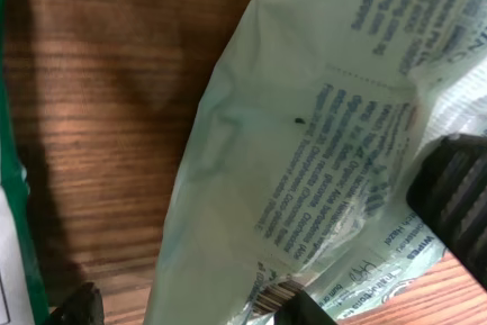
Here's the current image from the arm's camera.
<question>Up or down, going by the wrist camera, to point the end effector at the packet at <380, 60>?</question>
<answer>Up</answer>
<question>On which side, left or right, of the fingers is the packet at <380, 60>?</question>
<answer>Right</answer>
